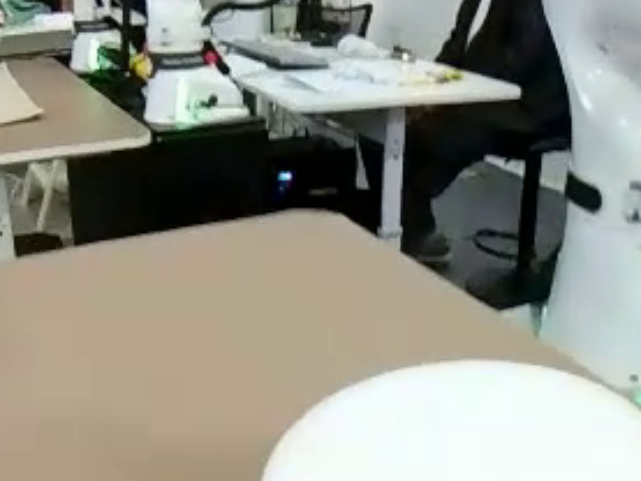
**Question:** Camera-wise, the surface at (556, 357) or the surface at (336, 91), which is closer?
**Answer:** the surface at (556, 357)

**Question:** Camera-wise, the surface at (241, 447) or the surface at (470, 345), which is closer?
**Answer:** the surface at (241, 447)

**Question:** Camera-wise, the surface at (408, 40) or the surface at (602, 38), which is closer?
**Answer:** the surface at (602, 38)

